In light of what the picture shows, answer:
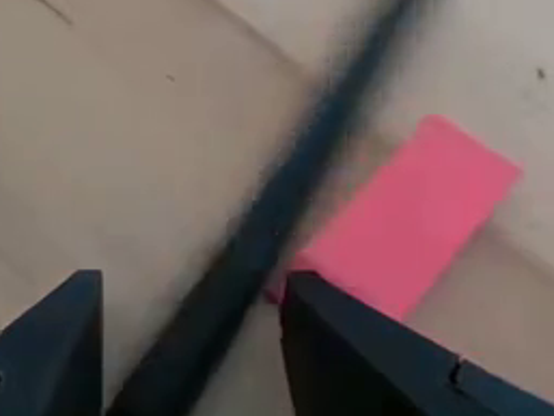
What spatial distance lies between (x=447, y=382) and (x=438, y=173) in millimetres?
64

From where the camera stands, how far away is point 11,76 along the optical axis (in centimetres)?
13.4

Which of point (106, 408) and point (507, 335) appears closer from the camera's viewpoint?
point (106, 408)

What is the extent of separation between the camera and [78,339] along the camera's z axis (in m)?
0.079

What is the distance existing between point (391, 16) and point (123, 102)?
0.067 m

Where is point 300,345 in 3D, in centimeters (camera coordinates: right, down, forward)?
(0.3, 1.9, 10.0)

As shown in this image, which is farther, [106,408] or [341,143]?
[341,143]

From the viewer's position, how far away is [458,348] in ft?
0.407

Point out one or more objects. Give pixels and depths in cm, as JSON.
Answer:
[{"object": "black pen", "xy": [289, 197], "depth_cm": 13.1}, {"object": "pink eraser", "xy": [412, 218], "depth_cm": 12.8}]

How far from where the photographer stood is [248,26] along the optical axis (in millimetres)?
155

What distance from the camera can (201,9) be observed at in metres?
0.155

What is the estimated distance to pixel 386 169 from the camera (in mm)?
132

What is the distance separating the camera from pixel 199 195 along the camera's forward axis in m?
0.129

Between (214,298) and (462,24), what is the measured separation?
94mm

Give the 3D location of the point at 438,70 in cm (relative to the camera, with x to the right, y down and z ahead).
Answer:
(3.4, -3.0, 15.9)

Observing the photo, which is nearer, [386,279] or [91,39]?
[386,279]

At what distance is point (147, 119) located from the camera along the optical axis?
0.135 meters
